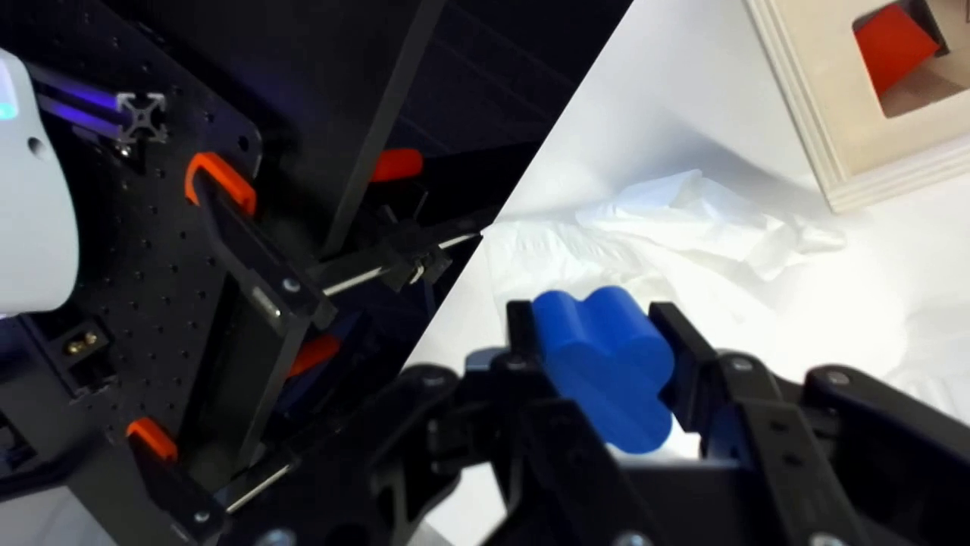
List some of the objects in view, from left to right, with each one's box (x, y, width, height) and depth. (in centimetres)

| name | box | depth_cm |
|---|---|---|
| crumpled white tissue | [576, 170, 270, 111] | 30.9 |
| red block | [856, 4, 84, 92] | 25.8 |

